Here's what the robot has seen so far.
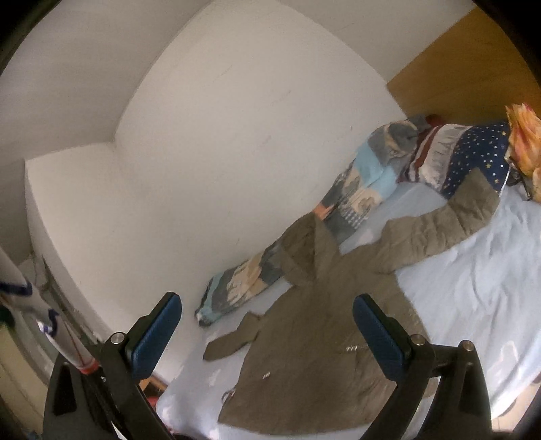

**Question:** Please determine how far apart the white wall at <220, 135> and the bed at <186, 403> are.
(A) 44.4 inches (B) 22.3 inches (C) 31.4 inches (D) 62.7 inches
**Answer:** (D) 62.7 inches

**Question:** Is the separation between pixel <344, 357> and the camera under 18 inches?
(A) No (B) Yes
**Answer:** (B) Yes

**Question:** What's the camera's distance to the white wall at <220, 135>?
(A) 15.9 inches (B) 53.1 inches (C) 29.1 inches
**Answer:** (B) 53.1 inches

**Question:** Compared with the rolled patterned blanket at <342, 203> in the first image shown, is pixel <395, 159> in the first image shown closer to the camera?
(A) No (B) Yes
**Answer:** (B) Yes

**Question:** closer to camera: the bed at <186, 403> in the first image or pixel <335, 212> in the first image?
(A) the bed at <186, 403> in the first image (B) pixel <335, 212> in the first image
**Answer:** (A) the bed at <186, 403> in the first image

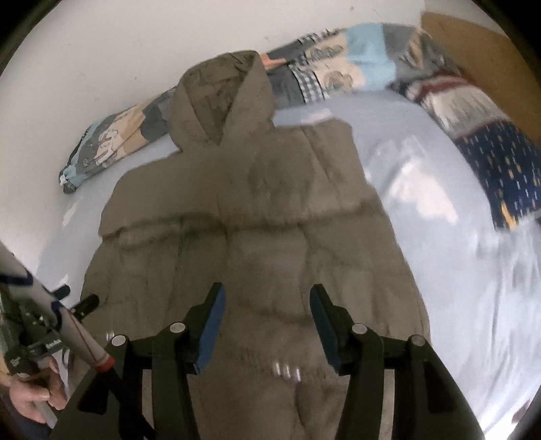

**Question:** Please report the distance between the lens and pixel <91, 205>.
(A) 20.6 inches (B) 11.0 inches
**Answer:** (A) 20.6 inches

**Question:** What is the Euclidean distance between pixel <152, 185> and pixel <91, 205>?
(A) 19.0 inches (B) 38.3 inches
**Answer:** (A) 19.0 inches

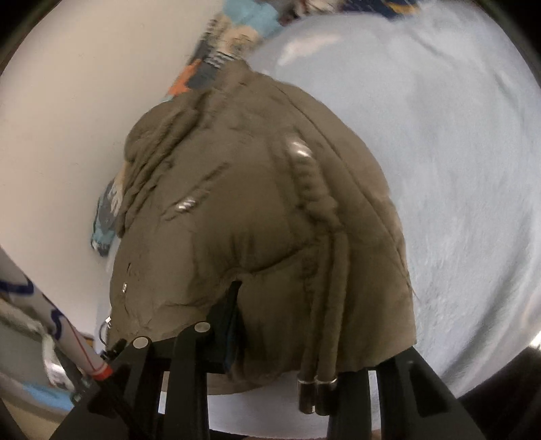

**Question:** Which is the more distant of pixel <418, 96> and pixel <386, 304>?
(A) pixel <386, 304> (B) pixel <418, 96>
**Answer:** (B) pixel <418, 96>

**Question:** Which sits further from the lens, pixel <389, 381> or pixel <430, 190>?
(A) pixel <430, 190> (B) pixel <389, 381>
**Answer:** (A) pixel <430, 190>

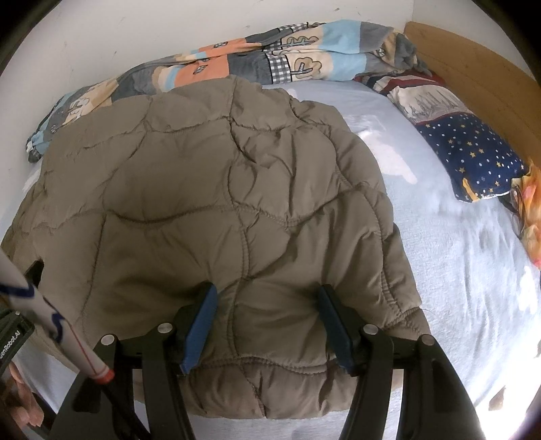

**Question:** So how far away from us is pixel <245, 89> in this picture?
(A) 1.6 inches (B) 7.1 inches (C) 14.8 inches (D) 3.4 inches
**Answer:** (B) 7.1 inches

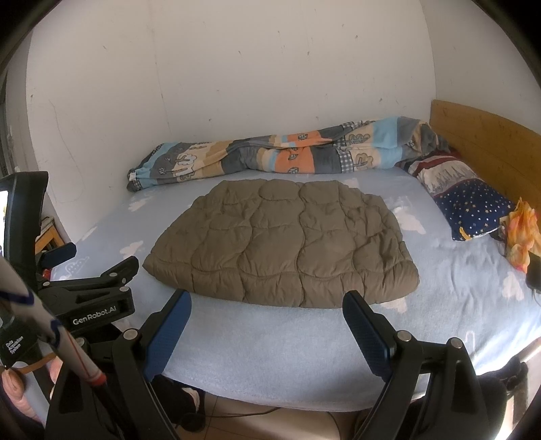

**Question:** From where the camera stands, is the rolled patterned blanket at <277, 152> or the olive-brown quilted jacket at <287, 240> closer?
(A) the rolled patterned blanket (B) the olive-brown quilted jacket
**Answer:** (B) the olive-brown quilted jacket

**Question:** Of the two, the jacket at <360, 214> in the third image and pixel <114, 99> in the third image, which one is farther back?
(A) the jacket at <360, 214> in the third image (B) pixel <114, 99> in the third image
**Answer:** (B) pixel <114, 99> in the third image

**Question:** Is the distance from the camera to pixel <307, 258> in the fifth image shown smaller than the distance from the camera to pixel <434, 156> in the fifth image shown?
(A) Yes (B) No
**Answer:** (A) Yes

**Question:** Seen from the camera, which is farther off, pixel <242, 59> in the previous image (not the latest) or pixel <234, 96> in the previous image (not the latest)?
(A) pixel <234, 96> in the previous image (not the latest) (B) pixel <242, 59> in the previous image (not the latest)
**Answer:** (B) pixel <242, 59> in the previous image (not the latest)

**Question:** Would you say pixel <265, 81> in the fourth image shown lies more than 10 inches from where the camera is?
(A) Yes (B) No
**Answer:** (A) Yes

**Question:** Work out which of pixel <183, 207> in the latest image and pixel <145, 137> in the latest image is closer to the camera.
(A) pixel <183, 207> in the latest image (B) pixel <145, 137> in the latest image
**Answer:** (A) pixel <183, 207> in the latest image

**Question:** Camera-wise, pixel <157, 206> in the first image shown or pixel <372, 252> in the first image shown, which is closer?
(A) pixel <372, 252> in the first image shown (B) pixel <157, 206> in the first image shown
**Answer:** (A) pixel <372, 252> in the first image shown

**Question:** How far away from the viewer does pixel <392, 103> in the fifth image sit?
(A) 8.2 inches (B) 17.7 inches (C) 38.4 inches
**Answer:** (C) 38.4 inches

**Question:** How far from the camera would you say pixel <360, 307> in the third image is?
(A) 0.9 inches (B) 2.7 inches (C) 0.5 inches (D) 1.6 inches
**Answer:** (B) 2.7 inches

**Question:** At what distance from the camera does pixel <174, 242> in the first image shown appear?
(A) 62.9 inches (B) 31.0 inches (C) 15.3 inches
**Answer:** (A) 62.9 inches

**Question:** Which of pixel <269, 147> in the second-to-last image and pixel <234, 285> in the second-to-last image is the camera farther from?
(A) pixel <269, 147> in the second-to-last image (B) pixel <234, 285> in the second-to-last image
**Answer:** (A) pixel <269, 147> in the second-to-last image

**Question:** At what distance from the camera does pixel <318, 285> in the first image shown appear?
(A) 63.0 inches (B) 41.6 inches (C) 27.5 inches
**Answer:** (C) 27.5 inches

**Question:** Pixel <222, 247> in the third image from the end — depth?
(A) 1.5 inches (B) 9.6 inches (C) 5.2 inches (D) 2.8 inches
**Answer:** (C) 5.2 inches

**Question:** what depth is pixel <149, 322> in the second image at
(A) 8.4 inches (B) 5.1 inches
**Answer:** (A) 8.4 inches

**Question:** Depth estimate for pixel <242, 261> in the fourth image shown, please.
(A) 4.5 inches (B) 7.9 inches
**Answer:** (A) 4.5 inches

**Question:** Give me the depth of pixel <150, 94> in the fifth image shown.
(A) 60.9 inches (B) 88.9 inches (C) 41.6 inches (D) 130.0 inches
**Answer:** (C) 41.6 inches

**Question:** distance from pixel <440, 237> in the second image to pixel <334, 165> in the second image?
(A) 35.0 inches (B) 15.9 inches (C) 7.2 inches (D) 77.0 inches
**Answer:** (C) 7.2 inches

